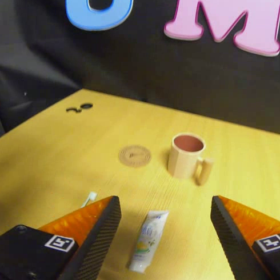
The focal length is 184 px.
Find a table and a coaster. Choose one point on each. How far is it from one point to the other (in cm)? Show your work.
Table: at (256, 192), depth: about 37.7 cm
Coaster: at (135, 155), depth: about 47.9 cm
Gap in the image plane: about 31.8 cm
Depth gap = 47.9 - 37.7 = 10.2 cm
Distance = sqrt(gap in the image plane^2 + depth gap^2) = sqrt(31.8^2 + 10.2^2) = 33.4 cm
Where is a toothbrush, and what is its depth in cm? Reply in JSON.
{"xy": [90, 199], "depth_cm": 32.6}
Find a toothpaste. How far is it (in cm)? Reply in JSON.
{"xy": [147, 240], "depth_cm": 25.2}
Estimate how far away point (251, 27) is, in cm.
43.0
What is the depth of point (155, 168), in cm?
44.2
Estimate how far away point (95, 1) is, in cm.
47.2
